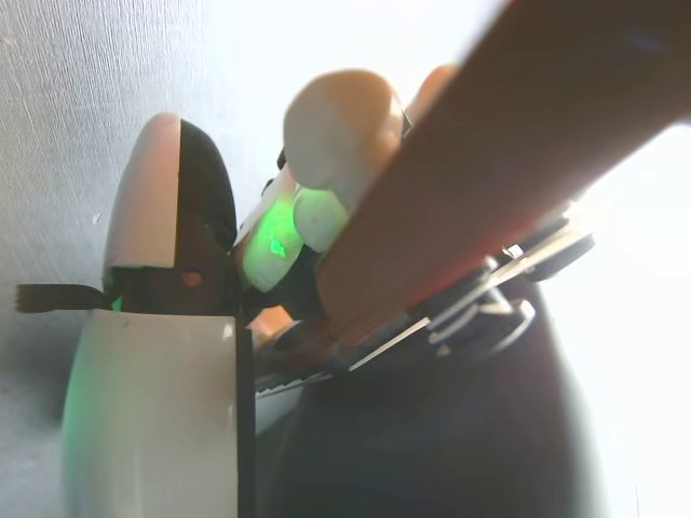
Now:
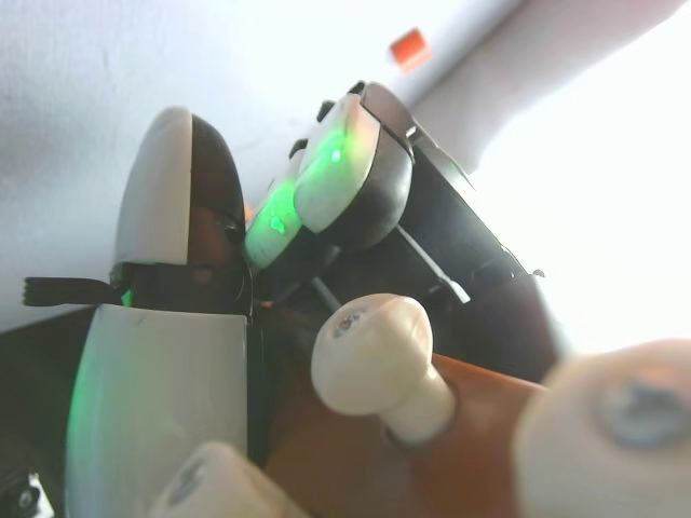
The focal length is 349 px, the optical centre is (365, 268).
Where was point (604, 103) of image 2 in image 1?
out of view
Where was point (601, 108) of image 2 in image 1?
out of view
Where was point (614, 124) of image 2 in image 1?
out of view
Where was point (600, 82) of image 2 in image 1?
out of view
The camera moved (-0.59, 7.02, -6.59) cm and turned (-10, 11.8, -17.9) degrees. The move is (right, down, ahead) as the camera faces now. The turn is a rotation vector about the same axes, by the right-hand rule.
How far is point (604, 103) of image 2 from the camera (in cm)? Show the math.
In image 1: out of view, so can't triangulate
Depth ≈ 31.7 cm
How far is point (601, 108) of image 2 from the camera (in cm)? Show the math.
In image 1: out of view, so can't triangulate
Depth ≈ 32.1 cm
